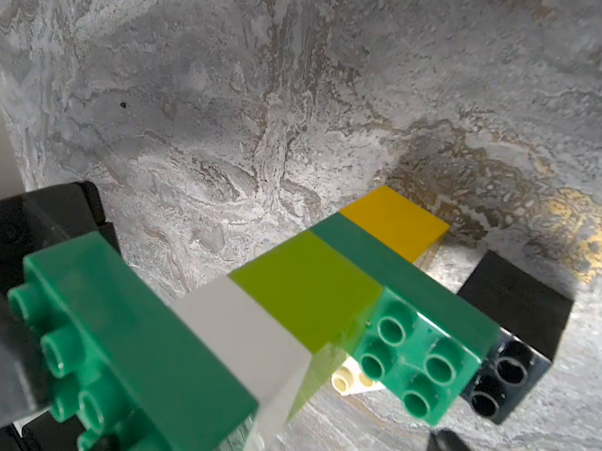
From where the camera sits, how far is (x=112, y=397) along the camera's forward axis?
86 mm

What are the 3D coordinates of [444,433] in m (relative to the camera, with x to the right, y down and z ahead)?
(0.029, 0.040, 0.093)

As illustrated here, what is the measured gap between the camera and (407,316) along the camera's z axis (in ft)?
0.430

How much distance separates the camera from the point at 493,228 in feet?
0.552

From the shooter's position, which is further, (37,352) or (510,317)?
(510,317)

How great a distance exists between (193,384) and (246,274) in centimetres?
3.8

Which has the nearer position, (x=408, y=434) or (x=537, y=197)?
(x=537, y=197)

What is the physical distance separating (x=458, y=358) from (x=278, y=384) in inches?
2.20

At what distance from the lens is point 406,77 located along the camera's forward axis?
171 mm

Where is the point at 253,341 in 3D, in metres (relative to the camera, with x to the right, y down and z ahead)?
(-0.012, 0.026, 0.105)

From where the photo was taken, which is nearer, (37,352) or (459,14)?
(37,352)

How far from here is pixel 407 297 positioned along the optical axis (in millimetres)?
131

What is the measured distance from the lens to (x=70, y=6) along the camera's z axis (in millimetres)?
292

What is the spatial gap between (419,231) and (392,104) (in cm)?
4.9

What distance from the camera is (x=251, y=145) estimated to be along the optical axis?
9.04 inches

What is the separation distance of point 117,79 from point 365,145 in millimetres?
186

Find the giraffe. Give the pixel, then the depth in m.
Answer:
[312, 287], 0.125 m

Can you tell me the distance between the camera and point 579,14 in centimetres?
13.4
